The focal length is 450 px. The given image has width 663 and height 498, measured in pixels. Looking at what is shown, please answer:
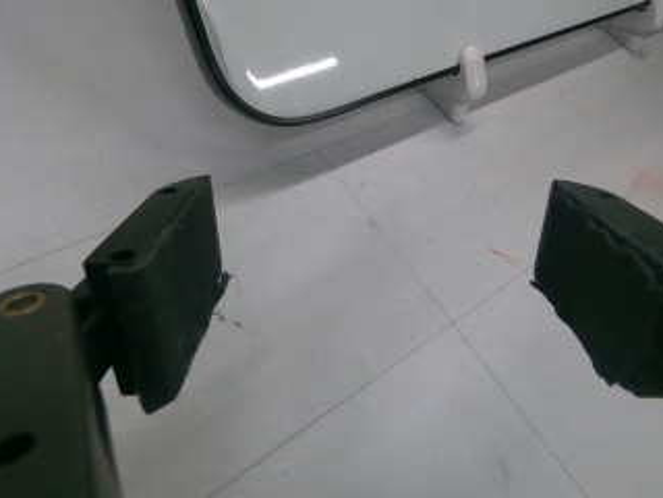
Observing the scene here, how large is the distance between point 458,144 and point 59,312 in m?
0.187

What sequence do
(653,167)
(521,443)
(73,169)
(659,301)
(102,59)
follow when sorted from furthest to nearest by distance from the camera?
(653,167)
(102,59)
(73,169)
(521,443)
(659,301)

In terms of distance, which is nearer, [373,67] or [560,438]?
[560,438]

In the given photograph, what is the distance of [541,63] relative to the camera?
261 mm

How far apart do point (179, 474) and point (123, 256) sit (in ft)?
0.260

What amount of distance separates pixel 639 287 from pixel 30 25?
9.67 inches

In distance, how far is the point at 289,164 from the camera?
0.188m

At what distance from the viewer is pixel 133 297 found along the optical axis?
73 mm

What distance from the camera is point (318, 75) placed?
0.535ft

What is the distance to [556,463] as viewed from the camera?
14.6 cm

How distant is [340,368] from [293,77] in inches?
4.00

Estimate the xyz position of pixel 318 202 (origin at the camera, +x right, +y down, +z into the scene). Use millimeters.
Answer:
(-5, -19, 181)

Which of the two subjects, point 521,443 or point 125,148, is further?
point 125,148

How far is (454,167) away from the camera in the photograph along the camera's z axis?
8.11 inches

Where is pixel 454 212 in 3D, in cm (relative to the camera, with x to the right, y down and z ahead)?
(5.4, -1.6, 19.3)

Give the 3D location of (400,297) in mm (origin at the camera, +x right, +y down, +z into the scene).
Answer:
(26, 18, 167)

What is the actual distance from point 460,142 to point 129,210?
149mm

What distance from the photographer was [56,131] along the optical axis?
0.576ft

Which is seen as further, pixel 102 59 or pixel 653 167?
pixel 653 167

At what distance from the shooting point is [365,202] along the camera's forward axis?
0.610ft

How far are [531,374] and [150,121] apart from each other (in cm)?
17.9

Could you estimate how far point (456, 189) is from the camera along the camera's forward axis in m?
0.199

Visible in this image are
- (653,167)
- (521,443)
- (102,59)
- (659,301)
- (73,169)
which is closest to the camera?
(659,301)
